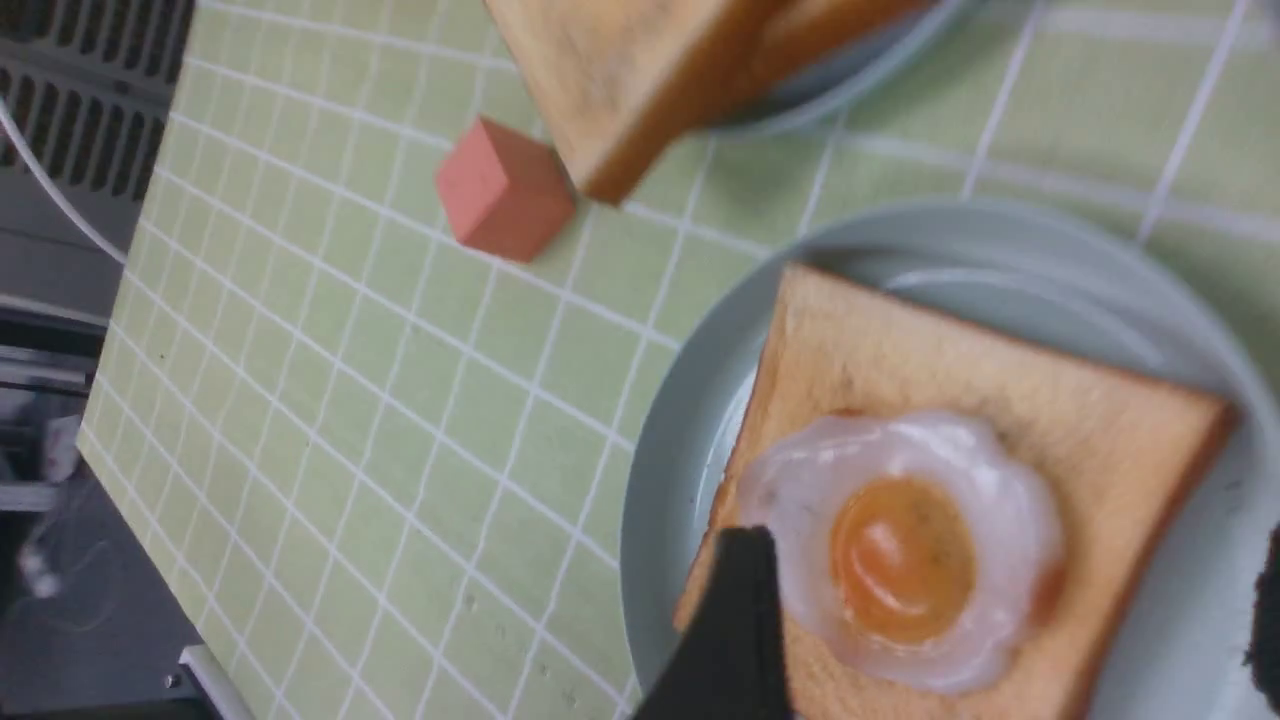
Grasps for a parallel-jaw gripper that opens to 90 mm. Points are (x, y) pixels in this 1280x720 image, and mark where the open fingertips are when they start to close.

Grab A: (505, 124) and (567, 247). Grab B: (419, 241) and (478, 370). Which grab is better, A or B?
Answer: A

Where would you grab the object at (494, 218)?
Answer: [[470, 266], [583, 131]]

